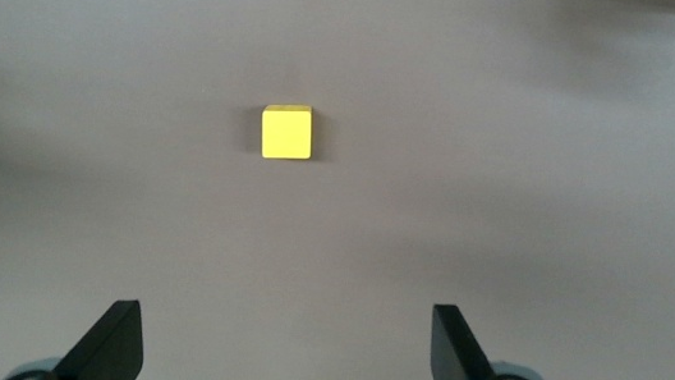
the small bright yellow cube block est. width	5.0 cm
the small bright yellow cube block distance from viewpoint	50.5 cm
